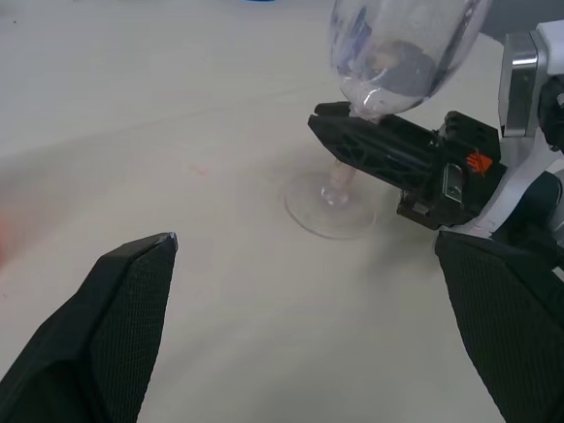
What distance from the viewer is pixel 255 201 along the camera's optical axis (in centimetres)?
26.8

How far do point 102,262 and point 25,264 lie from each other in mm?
163

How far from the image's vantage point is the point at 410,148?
0.21 metres

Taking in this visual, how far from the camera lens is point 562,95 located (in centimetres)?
15.8

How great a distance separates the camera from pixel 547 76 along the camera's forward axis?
164 mm

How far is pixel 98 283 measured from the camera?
0.07 metres

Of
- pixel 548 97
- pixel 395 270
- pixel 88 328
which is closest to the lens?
pixel 88 328

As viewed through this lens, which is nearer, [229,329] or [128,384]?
[128,384]

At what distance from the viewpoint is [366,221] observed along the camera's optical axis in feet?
0.88

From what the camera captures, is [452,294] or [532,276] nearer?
[532,276]

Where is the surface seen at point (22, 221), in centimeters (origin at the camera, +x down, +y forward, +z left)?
(0.6, 22.0, 15.2)

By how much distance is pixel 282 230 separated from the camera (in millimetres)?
252

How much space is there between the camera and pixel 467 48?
16.8 cm

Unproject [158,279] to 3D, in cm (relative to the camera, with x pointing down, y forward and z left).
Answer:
(1.6, 8.9, 2.9)

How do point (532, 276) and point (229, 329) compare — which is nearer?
point (532, 276)

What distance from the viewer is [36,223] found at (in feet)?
0.72

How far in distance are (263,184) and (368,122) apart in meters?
0.10

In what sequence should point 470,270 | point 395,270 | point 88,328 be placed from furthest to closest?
point 395,270 → point 470,270 → point 88,328

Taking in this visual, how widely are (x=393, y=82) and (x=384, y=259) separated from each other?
0.11m

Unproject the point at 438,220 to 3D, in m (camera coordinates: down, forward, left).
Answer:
(0.005, 0.218, -0.089)

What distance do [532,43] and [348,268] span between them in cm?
14.6

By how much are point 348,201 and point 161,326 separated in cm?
21.2
